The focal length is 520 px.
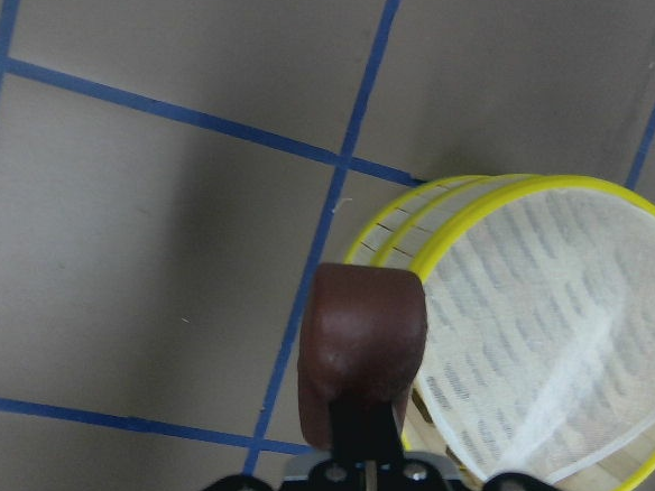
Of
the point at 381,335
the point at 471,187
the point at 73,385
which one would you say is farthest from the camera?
the point at 73,385

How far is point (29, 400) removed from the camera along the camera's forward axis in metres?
0.385

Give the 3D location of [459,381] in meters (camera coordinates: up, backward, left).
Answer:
(-0.090, -0.346, -0.087)

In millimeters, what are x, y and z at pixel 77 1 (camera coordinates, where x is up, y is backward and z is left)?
(160, -337, 164)

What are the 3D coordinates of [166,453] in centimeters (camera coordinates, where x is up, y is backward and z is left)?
(-16.7, -41.4, 12.9)

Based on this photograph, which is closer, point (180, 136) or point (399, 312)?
point (399, 312)

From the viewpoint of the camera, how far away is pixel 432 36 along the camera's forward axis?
1.261 ft

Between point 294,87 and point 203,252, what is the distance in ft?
0.453

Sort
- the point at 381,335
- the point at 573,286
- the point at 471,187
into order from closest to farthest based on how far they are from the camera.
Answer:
1. the point at 381,335
2. the point at 471,187
3. the point at 573,286

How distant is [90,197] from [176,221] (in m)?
0.061

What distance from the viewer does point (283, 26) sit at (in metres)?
0.364

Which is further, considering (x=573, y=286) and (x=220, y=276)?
(x=220, y=276)

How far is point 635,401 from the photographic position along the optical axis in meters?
0.369

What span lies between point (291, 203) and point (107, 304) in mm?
155

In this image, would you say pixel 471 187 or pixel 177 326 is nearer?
pixel 471 187

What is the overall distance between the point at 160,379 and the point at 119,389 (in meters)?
0.032

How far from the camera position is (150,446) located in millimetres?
411

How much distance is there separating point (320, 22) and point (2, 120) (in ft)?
0.742

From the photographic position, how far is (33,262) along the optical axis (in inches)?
14.39

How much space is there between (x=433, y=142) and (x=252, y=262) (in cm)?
16.7

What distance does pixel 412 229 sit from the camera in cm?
32.8

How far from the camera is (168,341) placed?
0.396m

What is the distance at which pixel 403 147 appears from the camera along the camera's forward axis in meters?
0.398
